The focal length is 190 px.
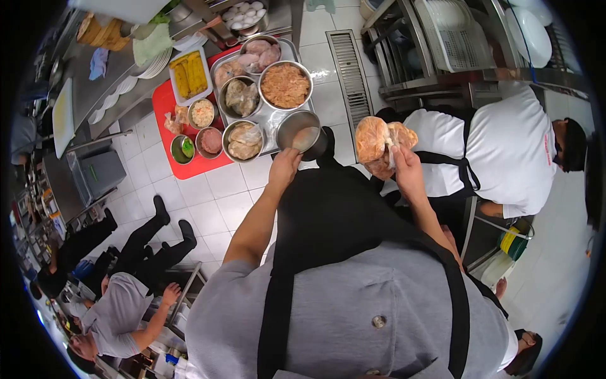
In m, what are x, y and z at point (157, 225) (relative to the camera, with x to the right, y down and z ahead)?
(-1.398, 0.425, 1.407)

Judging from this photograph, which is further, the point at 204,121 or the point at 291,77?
the point at 204,121

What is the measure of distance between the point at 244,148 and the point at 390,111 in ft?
3.283

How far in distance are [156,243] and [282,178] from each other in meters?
1.886

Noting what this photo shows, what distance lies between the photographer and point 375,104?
1.252m

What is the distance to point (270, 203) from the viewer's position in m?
0.504

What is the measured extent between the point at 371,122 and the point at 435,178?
11.29 inches

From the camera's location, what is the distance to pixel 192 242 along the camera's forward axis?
1464mm

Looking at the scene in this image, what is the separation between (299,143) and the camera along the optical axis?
2.375 ft

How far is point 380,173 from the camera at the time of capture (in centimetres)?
46.8

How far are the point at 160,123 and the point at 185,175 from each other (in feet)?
0.960

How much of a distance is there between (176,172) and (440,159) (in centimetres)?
104.1

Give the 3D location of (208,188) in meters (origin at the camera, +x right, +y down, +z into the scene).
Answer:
(-0.765, 0.061, 1.396)

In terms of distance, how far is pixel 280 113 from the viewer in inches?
28.86

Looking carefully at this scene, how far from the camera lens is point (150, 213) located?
1.335m

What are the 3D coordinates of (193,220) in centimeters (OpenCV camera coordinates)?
(-98.0, 35.3, 146.9)

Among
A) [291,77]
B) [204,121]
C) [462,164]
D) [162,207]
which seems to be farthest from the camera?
[162,207]

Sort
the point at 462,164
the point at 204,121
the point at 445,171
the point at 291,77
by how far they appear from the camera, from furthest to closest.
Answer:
the point at 204,121 > the point at 291,77 > the point at 445,171 > the point at 462,164

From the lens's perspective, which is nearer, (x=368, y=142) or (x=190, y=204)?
(x=368, y=142)

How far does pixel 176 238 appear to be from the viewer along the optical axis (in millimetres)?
1477

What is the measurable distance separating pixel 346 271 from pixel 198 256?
1.808 meters

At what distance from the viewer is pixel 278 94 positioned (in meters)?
0.571

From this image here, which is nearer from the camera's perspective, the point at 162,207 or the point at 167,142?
the point at 167,142
